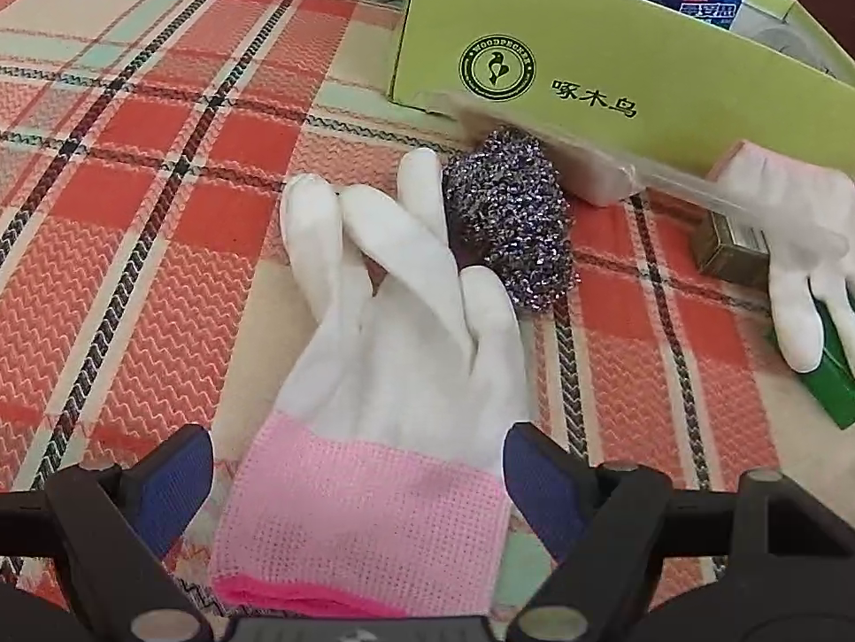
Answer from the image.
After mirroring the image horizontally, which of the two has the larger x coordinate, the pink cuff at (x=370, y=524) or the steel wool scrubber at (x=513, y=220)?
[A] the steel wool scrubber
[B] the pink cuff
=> [B]
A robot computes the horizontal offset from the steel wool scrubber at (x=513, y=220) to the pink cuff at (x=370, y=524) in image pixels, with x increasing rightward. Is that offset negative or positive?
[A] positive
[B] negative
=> [B]
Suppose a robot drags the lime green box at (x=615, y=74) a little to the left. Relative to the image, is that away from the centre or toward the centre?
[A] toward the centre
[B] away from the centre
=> [A]
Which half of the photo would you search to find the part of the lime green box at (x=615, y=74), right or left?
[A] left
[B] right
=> [B]
